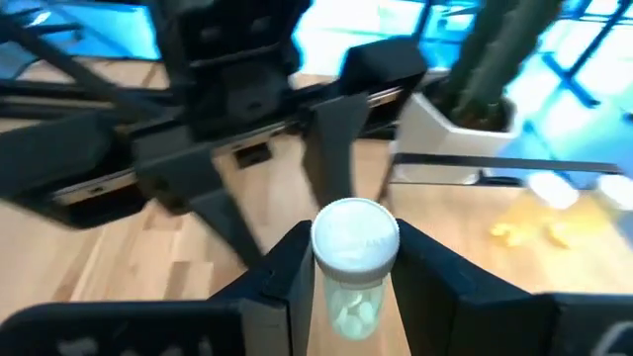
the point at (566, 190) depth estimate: 0.207 metres
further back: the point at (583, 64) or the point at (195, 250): the point at (583, 64)
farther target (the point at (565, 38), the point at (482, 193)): the point at (565, 38)
